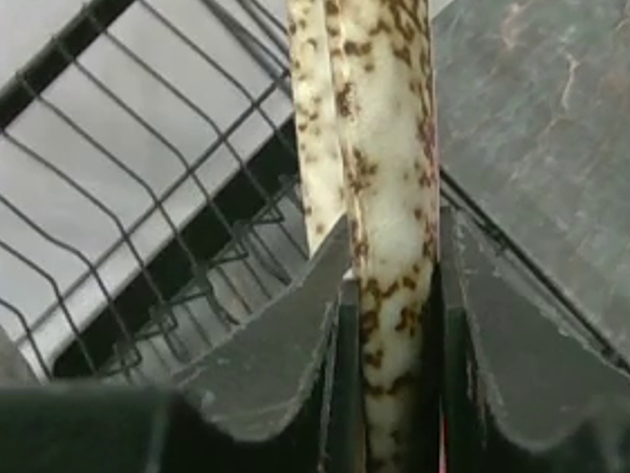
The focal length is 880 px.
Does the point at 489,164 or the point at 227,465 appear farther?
the point at 489,164

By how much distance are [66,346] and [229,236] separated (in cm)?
12.8

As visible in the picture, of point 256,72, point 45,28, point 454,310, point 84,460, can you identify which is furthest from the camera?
point 256,72

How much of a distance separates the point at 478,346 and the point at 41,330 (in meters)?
0.660

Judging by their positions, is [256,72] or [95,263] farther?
[95,263]

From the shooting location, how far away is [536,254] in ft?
1.758

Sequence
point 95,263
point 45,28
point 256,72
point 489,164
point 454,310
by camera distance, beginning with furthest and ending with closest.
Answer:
1. point 95,263
2. point 256,72
3. point 489,164
4. point 45,28
5. point 454,310

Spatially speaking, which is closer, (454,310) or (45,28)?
(454,310)

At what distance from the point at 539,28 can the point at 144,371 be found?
14.48 inches

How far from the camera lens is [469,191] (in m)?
0.570

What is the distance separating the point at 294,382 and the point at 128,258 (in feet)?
2.026

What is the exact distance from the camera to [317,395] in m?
0.079

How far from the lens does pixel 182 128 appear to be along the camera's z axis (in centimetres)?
63.8

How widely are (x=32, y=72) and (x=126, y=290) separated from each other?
0.214m

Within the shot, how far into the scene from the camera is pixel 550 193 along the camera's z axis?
0.542 metres

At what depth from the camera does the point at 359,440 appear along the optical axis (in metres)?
0.110

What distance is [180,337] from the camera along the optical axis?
2.137 ft

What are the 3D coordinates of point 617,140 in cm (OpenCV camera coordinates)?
(18.8, -5.9, 52.8)

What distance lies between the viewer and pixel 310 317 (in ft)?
0.327

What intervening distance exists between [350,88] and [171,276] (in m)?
0.534

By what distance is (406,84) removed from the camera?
10.5 centimetres

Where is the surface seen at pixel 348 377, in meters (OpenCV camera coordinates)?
(0.004, 0.015, 0.098)

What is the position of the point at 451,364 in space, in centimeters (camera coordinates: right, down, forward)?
(1.5, 1.4, 9.7)
